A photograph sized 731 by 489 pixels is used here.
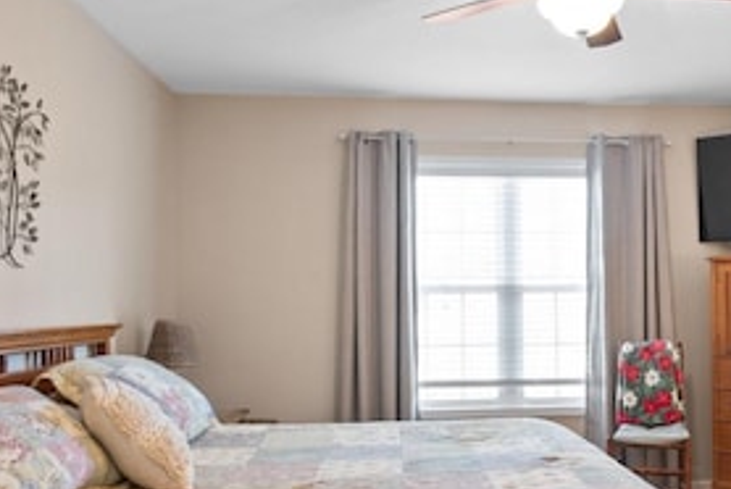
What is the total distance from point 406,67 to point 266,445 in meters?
2.16

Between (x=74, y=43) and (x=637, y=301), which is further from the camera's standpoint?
(x=637, y=301)

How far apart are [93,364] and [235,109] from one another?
240cm

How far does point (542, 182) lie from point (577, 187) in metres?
0.22

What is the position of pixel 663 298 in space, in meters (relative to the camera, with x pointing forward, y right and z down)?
(4.36, 1.84, 0.32)

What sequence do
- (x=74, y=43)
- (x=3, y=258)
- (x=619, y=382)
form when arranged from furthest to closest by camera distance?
(x=619, y=382), (x=74, y=43), (x=3, y=258)

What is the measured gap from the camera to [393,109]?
4703mm

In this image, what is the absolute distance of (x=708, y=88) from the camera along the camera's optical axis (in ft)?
13.8

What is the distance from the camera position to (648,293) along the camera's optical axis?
4381 mm

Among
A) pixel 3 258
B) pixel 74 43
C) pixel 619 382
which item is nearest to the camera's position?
pixel 3 258

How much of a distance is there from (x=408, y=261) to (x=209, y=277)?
3.88ft

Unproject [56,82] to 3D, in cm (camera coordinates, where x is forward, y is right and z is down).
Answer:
(331, -116, -60)

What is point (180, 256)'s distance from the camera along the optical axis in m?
4.70

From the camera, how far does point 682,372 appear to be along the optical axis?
13.7ft

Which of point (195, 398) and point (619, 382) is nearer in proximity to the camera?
point (195, 398)

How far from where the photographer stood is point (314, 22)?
140 inches

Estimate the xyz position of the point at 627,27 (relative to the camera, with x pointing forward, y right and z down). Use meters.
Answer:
(3.41, 1.21, -0.98)

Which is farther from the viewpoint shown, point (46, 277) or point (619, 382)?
point (619, 382)

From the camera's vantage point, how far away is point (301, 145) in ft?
15.4

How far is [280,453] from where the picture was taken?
8.85ft

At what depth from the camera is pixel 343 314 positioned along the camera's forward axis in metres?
4.51

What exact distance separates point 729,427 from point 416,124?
2.61 meters

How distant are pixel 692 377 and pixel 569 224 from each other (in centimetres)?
125
